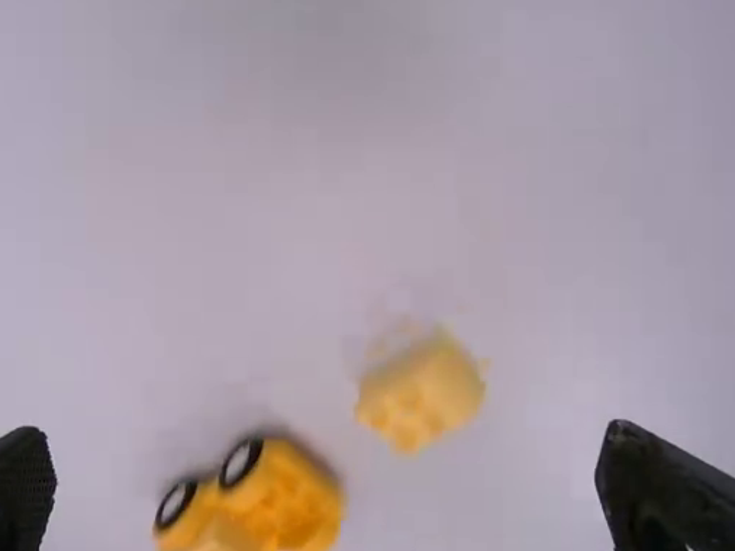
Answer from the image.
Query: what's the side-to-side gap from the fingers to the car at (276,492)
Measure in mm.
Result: Left 21 millimeters
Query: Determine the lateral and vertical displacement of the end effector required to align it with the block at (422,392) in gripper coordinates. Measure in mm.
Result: Right 42 millimeters, down 84 millimeters
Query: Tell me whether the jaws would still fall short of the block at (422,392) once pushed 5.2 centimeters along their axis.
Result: Yep
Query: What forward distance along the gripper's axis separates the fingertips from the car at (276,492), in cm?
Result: 11.8 centimeters
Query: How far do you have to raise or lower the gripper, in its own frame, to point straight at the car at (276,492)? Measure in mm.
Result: Down 145 millimeters
